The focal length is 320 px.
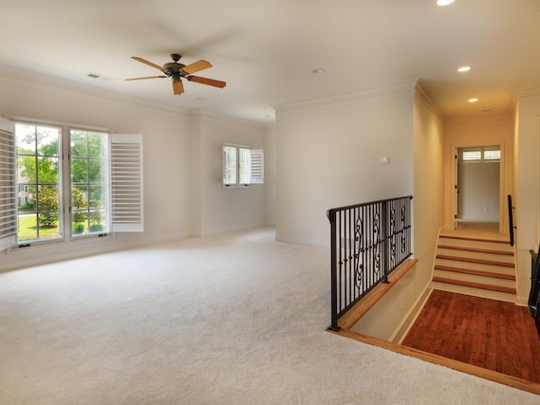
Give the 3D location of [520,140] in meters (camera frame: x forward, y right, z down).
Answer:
(5.01, 3.93, -0.97)

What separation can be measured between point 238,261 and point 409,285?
8.14ft

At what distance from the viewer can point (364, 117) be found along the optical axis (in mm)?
5233

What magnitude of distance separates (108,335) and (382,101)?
476 cm

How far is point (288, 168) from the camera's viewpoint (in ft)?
20.1

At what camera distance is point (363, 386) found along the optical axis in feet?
5.93

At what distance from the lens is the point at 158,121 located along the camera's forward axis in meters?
6.07

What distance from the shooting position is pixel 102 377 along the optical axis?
1.88 m

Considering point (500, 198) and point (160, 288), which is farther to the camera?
point (500, 198)

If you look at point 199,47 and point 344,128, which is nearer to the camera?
point 199,47

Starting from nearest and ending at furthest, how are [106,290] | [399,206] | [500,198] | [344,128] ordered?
[106,290], [399,206], [344,128], [500,198]

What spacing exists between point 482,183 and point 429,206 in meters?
3.87

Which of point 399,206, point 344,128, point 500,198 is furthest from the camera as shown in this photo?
point 500,198

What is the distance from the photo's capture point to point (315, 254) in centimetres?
508

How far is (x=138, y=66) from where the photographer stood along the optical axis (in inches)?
164

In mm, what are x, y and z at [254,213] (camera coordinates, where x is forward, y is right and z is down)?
(8218, -391, 293)

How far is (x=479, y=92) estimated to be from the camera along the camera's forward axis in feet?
17.2

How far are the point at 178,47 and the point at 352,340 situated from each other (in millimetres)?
3419

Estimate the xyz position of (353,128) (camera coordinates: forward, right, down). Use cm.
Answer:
(537, 141, -125)

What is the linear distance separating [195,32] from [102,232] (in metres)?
3.70

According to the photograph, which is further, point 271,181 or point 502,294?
point 271,181

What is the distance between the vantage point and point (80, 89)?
4914mm

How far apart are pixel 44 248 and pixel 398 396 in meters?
4.94
